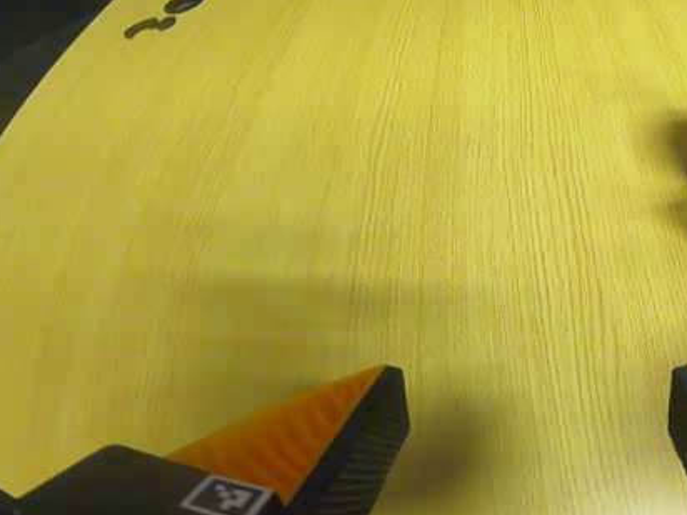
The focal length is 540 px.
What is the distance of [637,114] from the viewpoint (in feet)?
1.20

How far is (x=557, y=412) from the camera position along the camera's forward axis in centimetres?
27.4

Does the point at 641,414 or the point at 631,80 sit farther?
the point at 631,80

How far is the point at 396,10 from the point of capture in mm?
493

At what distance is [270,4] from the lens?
53.9cm

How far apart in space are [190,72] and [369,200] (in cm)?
26.5

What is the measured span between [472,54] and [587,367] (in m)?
0.33

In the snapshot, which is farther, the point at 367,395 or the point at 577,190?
the point at 577,190

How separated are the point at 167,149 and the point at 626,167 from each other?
37.8 cm

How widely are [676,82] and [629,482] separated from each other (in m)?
0.38

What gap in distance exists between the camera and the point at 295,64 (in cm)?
47.2

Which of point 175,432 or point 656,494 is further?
point 175,432

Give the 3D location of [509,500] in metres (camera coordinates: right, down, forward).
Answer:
(0.073, 0.155, 0.257)

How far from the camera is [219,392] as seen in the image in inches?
12.86

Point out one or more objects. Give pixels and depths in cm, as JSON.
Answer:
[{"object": "yellow wooden desktop", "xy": [412, 199], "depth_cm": 36.9}]

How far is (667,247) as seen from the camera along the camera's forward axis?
0.30 m

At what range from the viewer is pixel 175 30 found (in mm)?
546

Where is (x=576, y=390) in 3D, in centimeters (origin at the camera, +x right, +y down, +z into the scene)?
(12.4, 9.2, 27.7)
